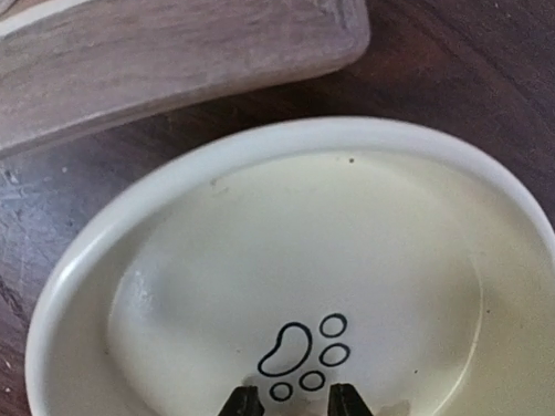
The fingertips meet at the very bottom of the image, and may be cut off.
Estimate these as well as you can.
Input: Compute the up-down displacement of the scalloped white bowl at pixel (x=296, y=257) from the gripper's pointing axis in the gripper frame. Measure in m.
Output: up by 0.041
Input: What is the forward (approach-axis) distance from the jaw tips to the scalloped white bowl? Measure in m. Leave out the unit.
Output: 0.010
